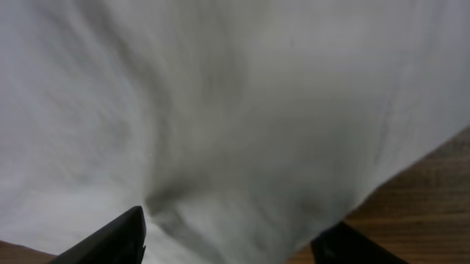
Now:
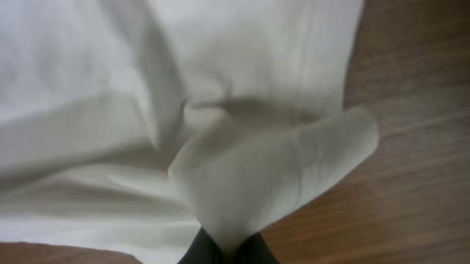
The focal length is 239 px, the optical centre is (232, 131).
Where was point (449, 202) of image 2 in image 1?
out of view
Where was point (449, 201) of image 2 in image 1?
out of view
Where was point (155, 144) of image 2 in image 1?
[196, 171]
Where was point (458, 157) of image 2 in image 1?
out of view
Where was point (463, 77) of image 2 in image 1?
out of view
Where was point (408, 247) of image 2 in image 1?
out of view
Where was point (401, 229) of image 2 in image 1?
out of view
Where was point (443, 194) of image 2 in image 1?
out of view
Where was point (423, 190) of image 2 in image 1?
out of view
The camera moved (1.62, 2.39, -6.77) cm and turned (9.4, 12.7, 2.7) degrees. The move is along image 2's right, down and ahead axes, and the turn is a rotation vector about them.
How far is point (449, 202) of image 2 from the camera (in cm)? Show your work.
Same point in image 1: out of view, so can't triangulate
Depth ~ 17.8 cm
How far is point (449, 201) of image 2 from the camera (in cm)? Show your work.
Same point in image 1: out of view, so can't triangulate
Depth ~ 17.8 cm
